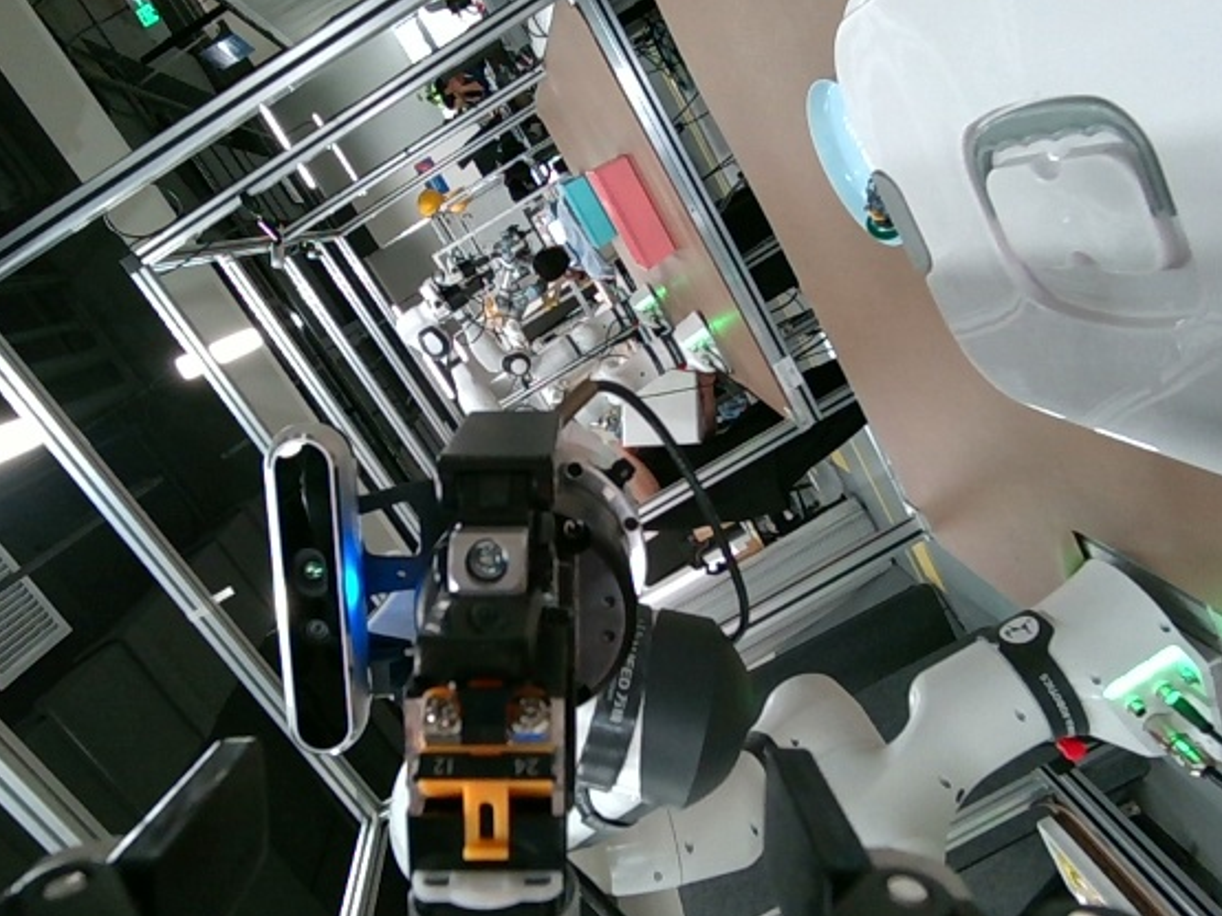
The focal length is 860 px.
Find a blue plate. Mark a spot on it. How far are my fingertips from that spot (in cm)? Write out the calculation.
Where the fingertips would meet: pixel (521, 765), depth ≈ 16.4 cm
Blue plate: pixel (839, 153), depth ≈ 92.6 cm
Forward = object depth − fingertip depth = 92.6 − 16.4 = 76.2 cm
Right of the fingertips ≈ 29.7 cm
Down from the fingertips ≈ -38.9 cm
Total distance = √(forward² + right² + down²) = √(76.2² + 29.7² + (-38.9)²) = 90.6 cm
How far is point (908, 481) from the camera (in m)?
1.47
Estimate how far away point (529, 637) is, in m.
0.27
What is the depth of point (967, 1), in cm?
32.1
